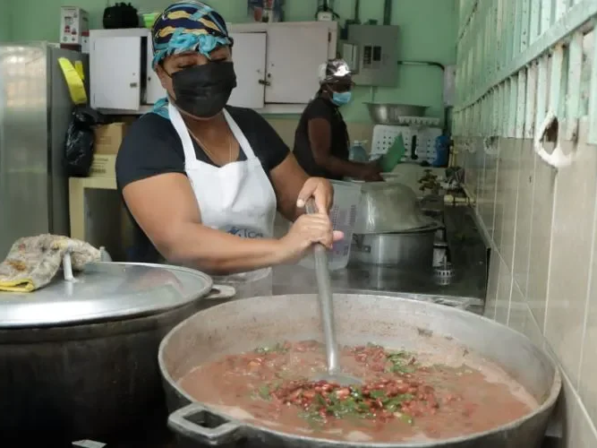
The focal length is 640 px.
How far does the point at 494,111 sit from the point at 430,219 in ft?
1.56

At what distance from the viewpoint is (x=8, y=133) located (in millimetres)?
4388

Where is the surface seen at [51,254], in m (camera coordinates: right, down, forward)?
(-0.38, 0.05, 0.97)

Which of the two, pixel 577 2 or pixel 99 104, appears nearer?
pixel 577 2

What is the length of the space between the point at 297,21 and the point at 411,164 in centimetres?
150

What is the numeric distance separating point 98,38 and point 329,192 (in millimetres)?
3879

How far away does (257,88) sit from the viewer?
4.62 metres

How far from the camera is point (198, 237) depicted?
1.39 metres

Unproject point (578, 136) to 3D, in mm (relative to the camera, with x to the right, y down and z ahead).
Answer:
(326, -102, 751)

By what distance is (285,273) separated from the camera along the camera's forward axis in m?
1.84

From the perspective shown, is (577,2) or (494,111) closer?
(577,2)

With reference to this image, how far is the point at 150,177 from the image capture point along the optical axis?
4.83 ft

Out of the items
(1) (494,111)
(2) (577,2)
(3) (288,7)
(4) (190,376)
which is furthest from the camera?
(3) (288,7)

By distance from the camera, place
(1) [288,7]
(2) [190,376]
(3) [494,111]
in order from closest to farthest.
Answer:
(2) [190,376] → (3) [494,111] → (1) [288,7]

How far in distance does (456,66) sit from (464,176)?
162cm

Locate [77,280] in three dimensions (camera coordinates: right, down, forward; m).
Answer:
(-0.34, 0.09, 0.97)

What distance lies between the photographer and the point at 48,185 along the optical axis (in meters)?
4.44

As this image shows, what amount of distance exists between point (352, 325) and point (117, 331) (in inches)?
17.4

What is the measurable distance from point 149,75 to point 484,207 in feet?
11.6

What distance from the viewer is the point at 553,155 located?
2.75ft

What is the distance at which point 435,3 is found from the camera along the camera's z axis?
4642 mm

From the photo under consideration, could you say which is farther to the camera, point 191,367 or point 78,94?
point 78,94

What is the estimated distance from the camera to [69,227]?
15.6 feet
